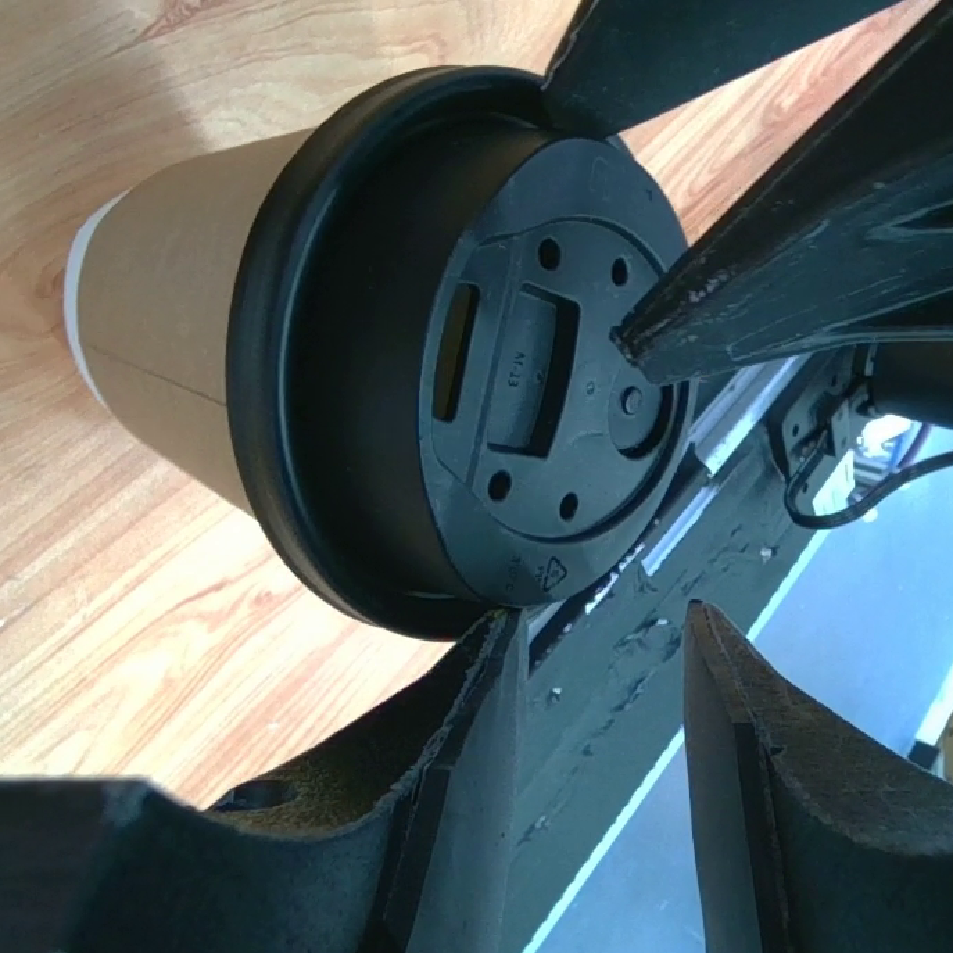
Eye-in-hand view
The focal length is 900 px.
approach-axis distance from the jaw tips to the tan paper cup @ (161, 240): 4.4 centimetres
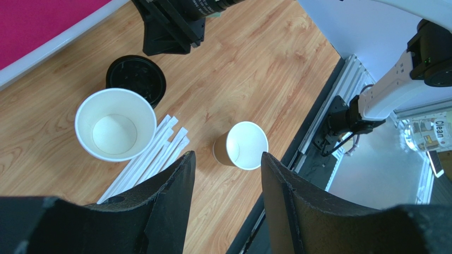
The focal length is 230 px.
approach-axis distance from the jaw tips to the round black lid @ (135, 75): 23.0 centimetres
